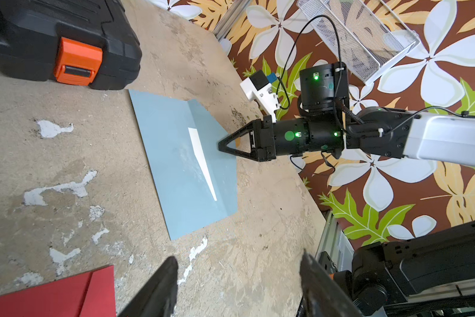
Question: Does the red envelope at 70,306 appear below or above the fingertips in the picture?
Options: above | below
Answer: below

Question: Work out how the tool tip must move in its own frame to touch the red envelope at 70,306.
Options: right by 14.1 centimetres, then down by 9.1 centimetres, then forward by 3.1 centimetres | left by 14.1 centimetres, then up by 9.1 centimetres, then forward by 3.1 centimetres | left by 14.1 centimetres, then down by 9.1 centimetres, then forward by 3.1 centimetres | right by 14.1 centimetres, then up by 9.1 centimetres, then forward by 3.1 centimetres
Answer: left by 14.1 centimetres, then down by 9.1 centimetres, then forward by 3.1 centimetres

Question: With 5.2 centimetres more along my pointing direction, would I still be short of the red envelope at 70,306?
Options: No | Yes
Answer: No

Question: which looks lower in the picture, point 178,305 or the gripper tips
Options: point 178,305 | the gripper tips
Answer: point 178,305

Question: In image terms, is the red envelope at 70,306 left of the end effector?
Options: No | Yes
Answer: Yes

